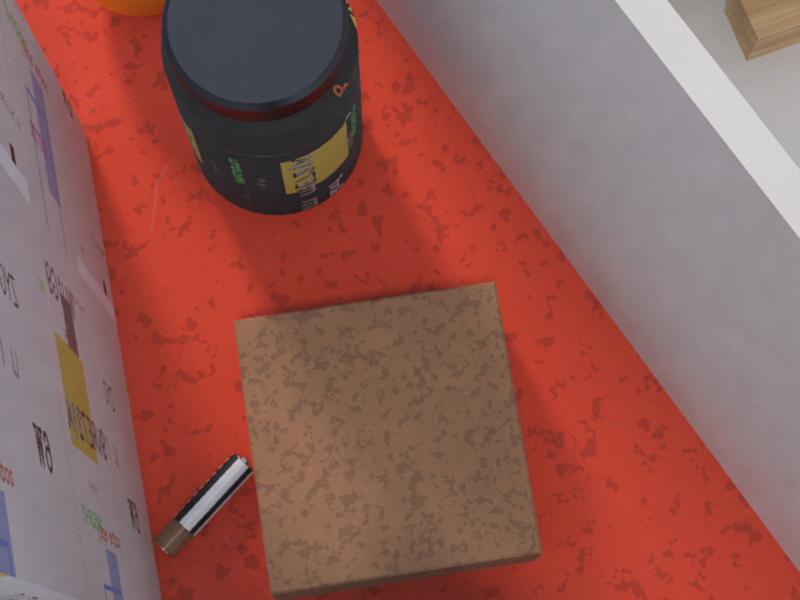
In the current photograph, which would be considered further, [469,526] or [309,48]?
[469,526]

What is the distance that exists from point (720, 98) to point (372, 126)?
0.819 ft

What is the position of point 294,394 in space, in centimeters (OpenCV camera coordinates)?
(-3.8, 3.4, 61.4)

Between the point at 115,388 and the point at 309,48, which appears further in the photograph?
the point at 115,388

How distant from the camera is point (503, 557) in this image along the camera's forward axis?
60.1cm

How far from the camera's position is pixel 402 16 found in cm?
66.8

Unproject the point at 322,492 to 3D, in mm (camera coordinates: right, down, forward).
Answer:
(-28, 69, 606)

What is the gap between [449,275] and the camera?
66.3 cm

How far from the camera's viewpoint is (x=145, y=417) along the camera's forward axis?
0.65 meters

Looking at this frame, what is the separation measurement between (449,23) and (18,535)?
29.1 centimetres

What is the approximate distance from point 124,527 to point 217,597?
3.03 inches

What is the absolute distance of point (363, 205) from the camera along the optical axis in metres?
0.67

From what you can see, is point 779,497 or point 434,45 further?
point 434,45

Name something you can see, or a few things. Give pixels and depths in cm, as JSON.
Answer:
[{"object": "jar", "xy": [267, 96], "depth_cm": 55.4}]

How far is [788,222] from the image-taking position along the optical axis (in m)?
0.44

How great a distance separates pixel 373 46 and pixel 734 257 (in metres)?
0.24

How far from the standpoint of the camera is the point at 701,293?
54.0 centimetres

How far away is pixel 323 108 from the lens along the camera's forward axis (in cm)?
57.3
